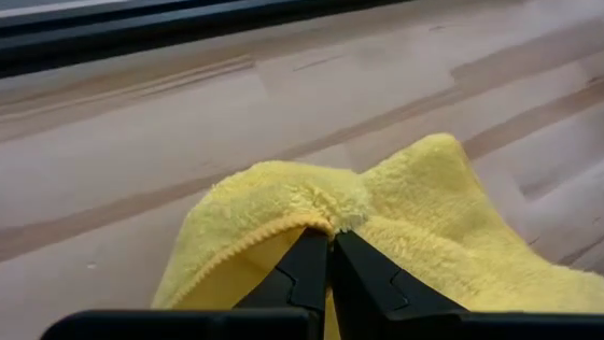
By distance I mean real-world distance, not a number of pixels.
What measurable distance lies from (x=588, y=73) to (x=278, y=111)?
0.294 meters

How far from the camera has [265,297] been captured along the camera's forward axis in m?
0.061

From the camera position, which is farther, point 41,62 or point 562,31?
point 562,31

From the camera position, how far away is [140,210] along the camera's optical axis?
0.174 metres

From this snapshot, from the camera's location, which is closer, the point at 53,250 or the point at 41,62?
the point at 53,250

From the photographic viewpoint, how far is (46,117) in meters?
0.180

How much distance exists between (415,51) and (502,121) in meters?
0.084

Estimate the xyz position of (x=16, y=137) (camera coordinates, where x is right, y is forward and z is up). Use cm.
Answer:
(-14.2, 17.2, 1.6)

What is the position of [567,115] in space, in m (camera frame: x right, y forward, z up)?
(0.218, 0.285, 0.045)

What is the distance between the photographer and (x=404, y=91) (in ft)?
0.816

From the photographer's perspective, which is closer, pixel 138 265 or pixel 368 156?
pixel 138 265

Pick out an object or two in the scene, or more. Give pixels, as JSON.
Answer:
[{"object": "yellow towel", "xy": [326, 210]}]

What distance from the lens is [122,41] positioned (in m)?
0.202

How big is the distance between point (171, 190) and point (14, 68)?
0.104m

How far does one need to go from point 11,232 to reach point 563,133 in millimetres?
365

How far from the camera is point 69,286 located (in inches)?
6.07

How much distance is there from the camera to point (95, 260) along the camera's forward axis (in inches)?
6.32

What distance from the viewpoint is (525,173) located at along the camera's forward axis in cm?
24.9
